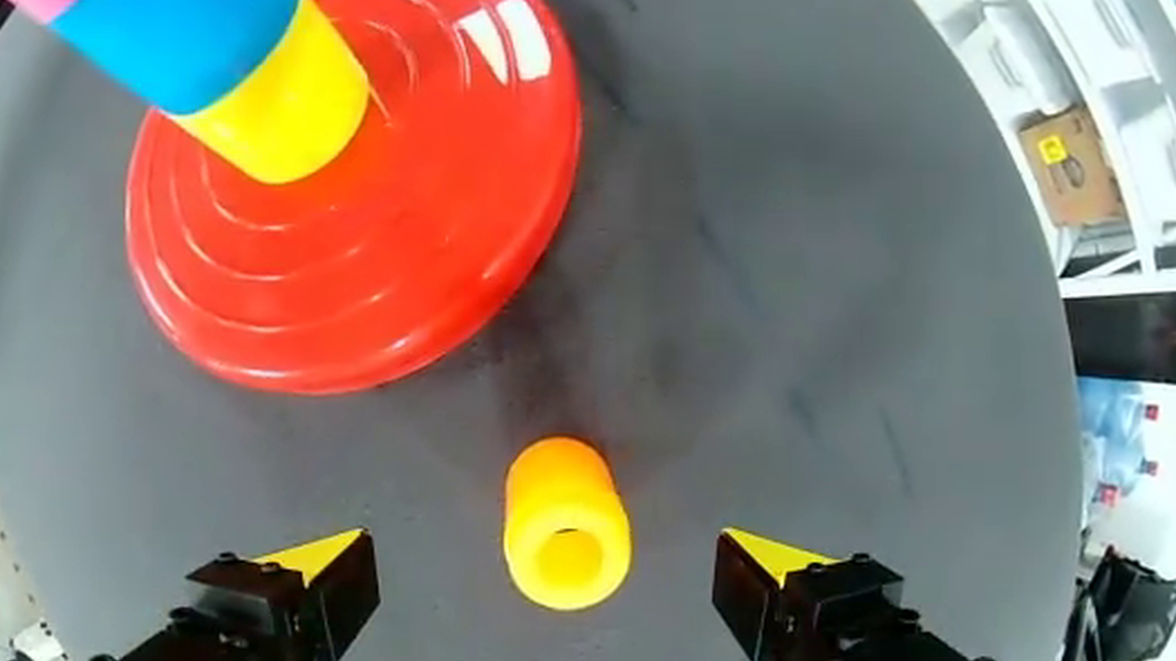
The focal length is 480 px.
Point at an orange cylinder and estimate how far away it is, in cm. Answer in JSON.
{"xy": [565, 518], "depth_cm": 9.2}
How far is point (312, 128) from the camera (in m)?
0.10
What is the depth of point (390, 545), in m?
0.14
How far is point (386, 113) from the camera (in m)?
0.11
